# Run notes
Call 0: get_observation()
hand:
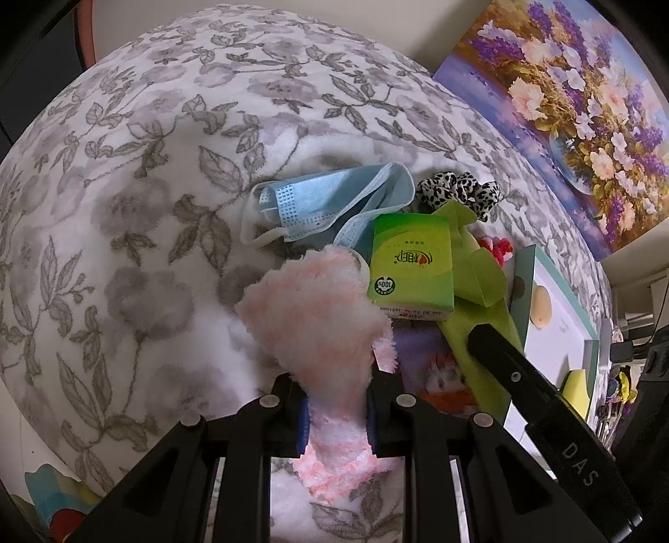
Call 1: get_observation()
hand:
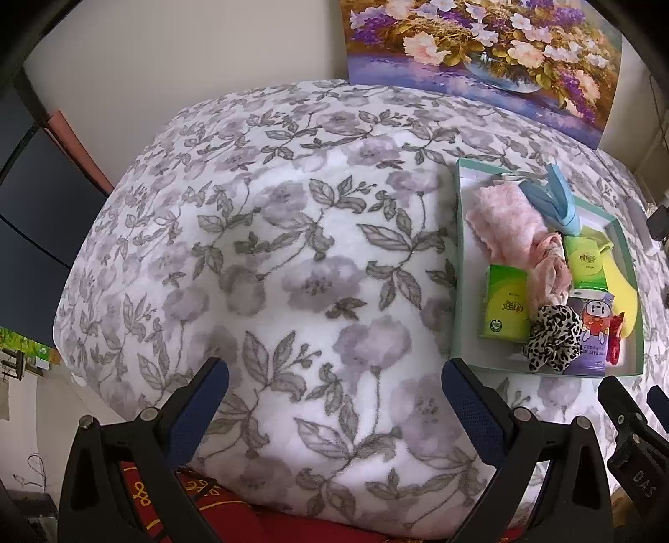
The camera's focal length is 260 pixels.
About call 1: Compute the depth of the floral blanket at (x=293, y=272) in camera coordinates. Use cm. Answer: 25.3
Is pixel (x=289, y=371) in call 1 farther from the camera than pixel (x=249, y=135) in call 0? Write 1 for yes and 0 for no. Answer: 1
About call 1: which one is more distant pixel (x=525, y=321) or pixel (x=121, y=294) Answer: pixel (x=121, y=294)
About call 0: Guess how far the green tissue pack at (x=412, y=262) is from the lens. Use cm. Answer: 13.7
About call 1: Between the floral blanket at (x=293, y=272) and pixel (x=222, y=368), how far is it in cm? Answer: 16.1
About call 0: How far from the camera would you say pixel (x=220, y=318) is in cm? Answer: 14.5
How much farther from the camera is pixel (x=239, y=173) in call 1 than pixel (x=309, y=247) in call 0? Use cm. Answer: 15.7
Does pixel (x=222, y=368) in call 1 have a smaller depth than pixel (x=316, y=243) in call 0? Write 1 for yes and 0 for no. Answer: 1
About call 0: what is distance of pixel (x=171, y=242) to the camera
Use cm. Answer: 14.4
